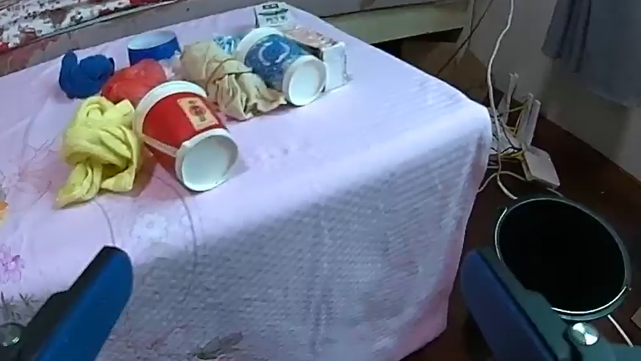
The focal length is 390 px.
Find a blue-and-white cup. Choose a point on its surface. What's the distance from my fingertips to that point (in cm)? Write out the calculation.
Where the fingertips would meet: pixel (293, 240), depth ≈ 13.1 cm
Blue-and-white cup: pixel (289, 69), depth ≈ 38.7 cm
Forward = object depth - fingertip depth = 38.7 - 13.1 = 25.6 cm
Right of the fingertips ≈ -0.5 cm
Down from the fingertips ≈ -10.2 cm
Distance = sqrt(forward^2 + right^2 + down^2) = sqrt(25.6^2 + (-0.5)^2 + (-10.2)^2) = 27.6 cm
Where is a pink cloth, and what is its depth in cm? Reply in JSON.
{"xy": [285, 284], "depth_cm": 34.6}
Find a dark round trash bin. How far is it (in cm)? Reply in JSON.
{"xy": [559, 249], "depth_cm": 55.3}
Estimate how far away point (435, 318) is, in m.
0.537
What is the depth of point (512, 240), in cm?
55.9
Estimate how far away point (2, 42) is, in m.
0.619
